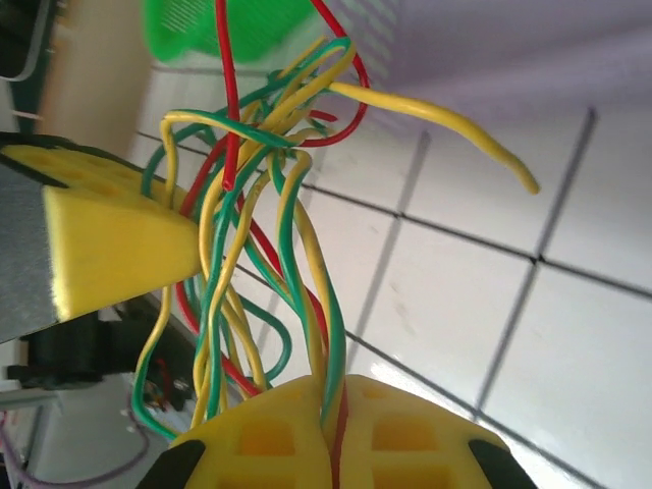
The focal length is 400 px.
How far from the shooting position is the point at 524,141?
24.6 cm

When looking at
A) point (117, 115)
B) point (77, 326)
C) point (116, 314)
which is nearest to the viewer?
point (77, 326)

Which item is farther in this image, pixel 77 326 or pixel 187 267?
pixel 77 326

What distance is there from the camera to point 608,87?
219 millimetres

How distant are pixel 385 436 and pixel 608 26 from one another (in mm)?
263

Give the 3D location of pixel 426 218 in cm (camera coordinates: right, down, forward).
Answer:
(7.1, -2.1, 28.3)

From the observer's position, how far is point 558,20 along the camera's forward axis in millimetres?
239

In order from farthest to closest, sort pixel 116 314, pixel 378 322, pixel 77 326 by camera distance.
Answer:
pixel 116 314
pixel 77 326
pixel 378 322

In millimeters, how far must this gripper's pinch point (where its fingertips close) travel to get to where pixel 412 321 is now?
198

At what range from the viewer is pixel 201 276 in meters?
0.12

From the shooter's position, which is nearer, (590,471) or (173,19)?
(590,471)

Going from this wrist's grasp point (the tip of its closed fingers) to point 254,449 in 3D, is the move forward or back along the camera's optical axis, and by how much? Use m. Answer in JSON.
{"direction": "back", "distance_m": 0.023}

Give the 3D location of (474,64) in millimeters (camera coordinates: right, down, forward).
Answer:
(101, -125, 272)

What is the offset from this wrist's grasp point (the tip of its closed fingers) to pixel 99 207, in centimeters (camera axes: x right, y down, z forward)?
(-5.9, -4.5, 0.8)

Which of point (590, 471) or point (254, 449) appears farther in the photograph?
point (590, 471)

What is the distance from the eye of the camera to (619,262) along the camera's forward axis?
20.7 centimetres

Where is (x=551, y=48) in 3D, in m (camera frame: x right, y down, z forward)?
(0.136, -0.121, 0.240)

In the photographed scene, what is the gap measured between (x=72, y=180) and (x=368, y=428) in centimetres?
10.0

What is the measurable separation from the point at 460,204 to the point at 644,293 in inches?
4.35

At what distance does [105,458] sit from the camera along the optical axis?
0.57 metres

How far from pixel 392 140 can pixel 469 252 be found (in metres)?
0.11

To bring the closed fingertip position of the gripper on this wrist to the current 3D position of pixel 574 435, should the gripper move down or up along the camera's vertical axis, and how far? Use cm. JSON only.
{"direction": "down", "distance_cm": 6.5}

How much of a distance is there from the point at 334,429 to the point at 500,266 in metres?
0.21

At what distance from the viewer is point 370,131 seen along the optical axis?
325 mm

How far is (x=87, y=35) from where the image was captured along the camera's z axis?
0.61 m

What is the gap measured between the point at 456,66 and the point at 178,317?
1.288ft

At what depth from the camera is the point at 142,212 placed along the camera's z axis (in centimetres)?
10.6
